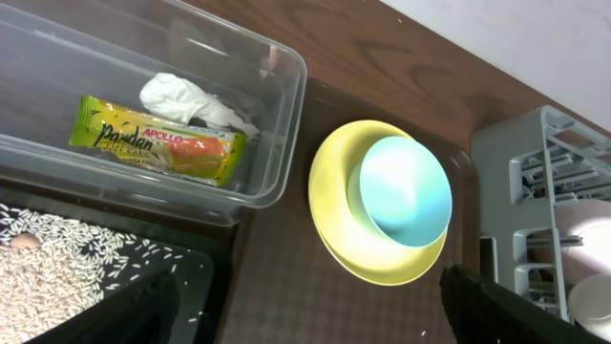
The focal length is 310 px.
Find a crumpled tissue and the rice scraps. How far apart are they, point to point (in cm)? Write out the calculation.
Crumpled tissue: pixel (191, 100), depth ≈ 27.5 cm
Rice scraps: pixel (48, 277), depth ≈ 22.8 cm
Offset in the image plane ≈ 16.8 cm
Depth offset = 27.5 − 22.8 = 4.7 cm
Distance = √(offset in the image plane² + depth offset²) = √(16.8² + 4.7²) = 17.4 cm
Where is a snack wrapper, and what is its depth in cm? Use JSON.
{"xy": [157, 141], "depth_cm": 26.8}
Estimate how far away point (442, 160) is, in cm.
42.8
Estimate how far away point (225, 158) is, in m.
0.281
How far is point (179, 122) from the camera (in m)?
0.275
